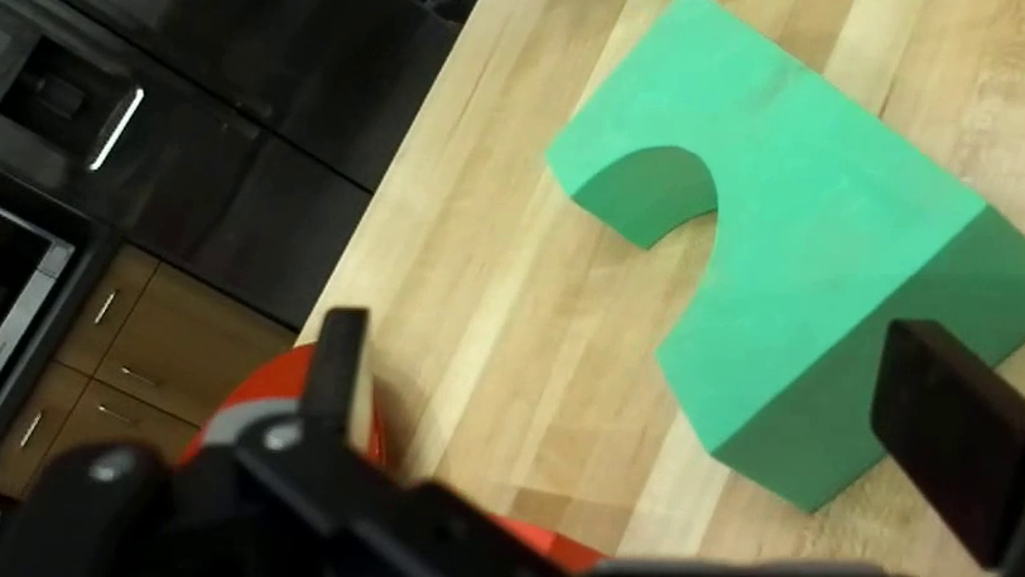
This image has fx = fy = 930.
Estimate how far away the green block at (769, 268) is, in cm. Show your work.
Real span ≈ 7.6 cm
Edge pixels: (667, 385), (892, 129)
Apparent span = sqrt((892 - 667)^2 + (385 - 129)^2) = 341 px
Depth = focal length * real span / apparent span = 930 * 7.6 / 341 = 20.7 cm
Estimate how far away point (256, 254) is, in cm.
205.8
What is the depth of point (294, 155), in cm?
207.3
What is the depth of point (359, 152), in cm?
214.4
